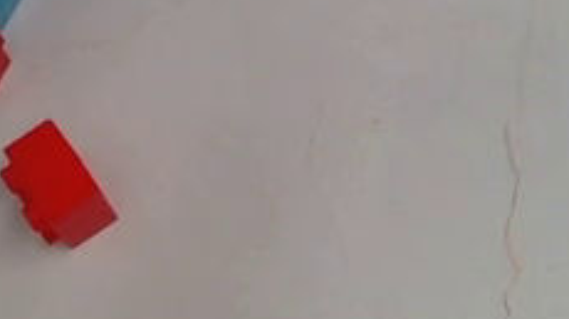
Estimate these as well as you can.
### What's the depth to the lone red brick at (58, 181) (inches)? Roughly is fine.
Approx. 12 in

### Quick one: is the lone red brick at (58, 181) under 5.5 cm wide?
Yes

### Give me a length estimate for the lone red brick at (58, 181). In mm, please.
Approx. 40 mm

